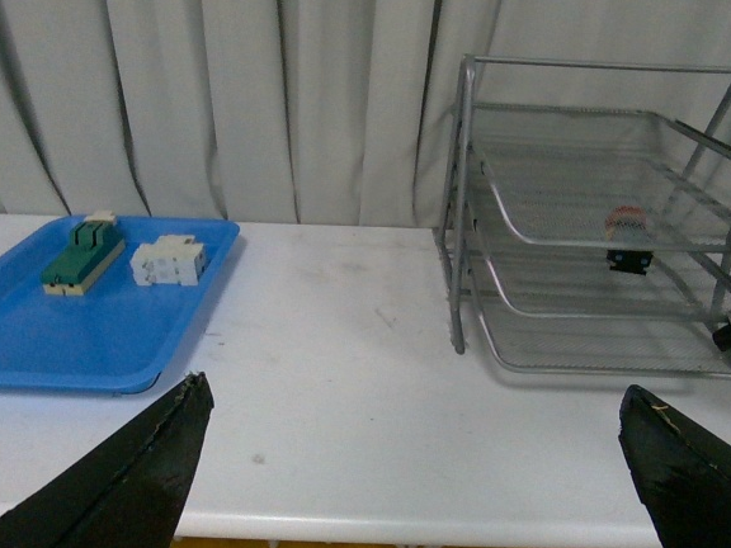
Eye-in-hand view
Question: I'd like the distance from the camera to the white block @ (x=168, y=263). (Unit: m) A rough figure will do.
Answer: 0.60 m

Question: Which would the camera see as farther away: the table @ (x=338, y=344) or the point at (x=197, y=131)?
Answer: the point at (x=197, y=131)

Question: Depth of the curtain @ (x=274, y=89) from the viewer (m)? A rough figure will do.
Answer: 0.63 m

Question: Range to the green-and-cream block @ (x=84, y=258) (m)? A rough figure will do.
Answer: 0.61 m

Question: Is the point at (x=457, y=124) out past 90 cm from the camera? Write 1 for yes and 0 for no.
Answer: 0

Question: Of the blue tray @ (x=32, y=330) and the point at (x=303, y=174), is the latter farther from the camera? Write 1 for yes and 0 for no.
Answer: 1

